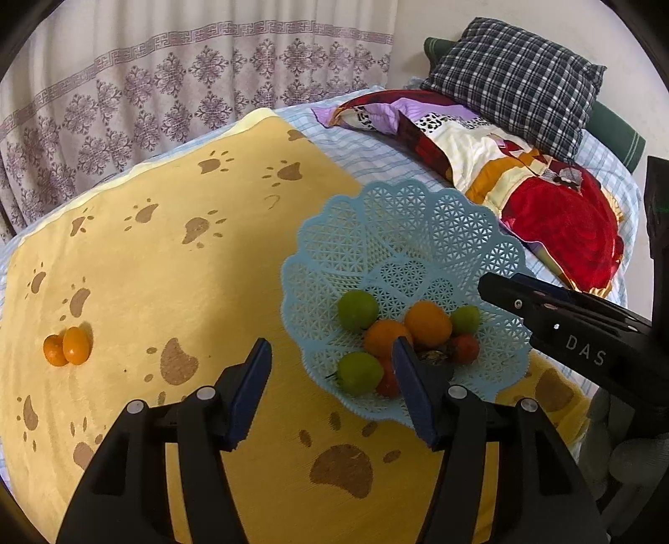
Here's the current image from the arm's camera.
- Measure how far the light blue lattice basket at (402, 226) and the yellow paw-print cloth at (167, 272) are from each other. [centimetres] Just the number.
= 25.2
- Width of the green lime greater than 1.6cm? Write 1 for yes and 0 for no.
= 1
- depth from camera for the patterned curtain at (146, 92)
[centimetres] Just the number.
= 45.3
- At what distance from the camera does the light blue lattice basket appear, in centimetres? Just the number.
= 25.1
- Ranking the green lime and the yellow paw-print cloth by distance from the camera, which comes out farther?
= yellow paw-print cloth
